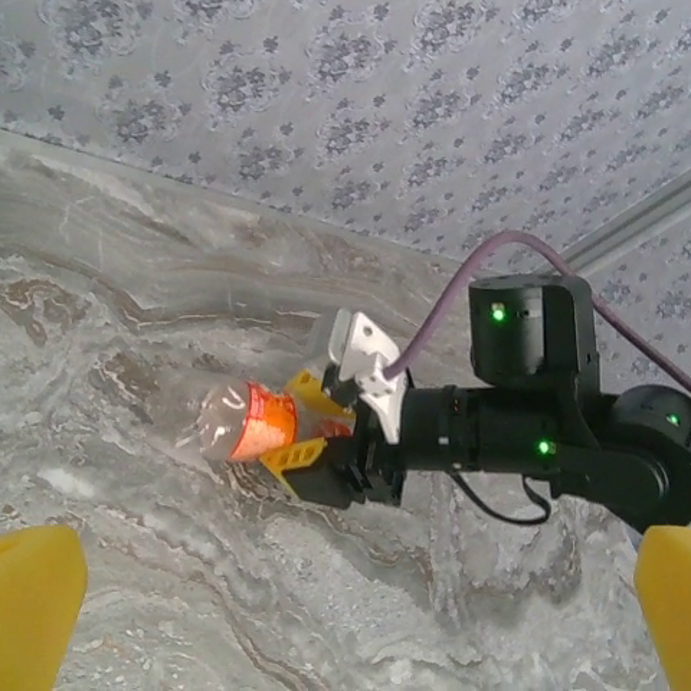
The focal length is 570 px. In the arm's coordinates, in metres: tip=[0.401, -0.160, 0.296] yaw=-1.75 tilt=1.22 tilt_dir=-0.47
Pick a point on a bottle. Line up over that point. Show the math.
Bottle: pixel (246, 421)
Going straight down, the gripper lands: below the picture
Gap right in the picture ≈ 0.083 m
Gap up in the picture ≈ 0.162 m
Picture right, in the arm's axes = (cos(yaw), sin(yaw)) = (cos(-1.75), sin(-1.75)) = (-0.178, -0.984)
Picture up, in the arm's axes = (-sin(yaw), cos(yaw)) = (0.984, -0.178)
Move = gap right × picture right + gap up × picture up = 0.083 × (-0.178, -0.984) + 0.162 × (0.984, -0.178) = (0.145, -0.111) m
Goal = tip + move = (0.401, -0.160) + (0.145, -0.111) = (0.546, -0.271) m
Distance to move = √(0.145² + (-0.111)²) = 0.183 m
Already lined up (within 0.02 m)? 0.183 ≥ 0.02, so no
